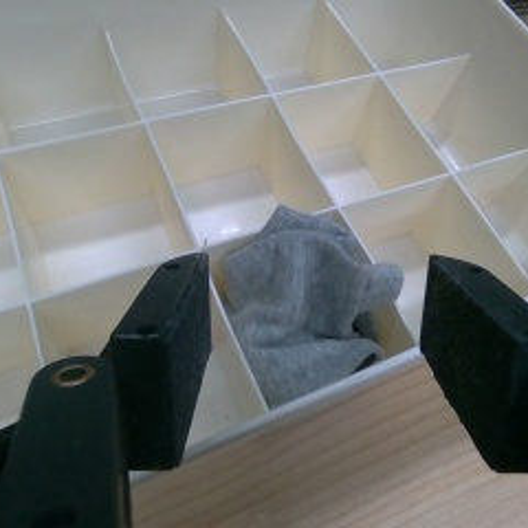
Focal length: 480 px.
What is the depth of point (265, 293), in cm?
17.2
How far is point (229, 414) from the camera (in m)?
0.188
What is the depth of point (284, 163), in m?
0.219
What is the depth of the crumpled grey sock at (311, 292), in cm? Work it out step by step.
Actual span ~ 5.2 cm
Opposite edges: (234, 328), (372, 264)
Span in the image = sqrt((372 - 234)**2 + (328 - 264)**2) = 152 px
Depth = focal length * actual span / span in the image = 480 * 5.2 / 152 = 16.4 cm
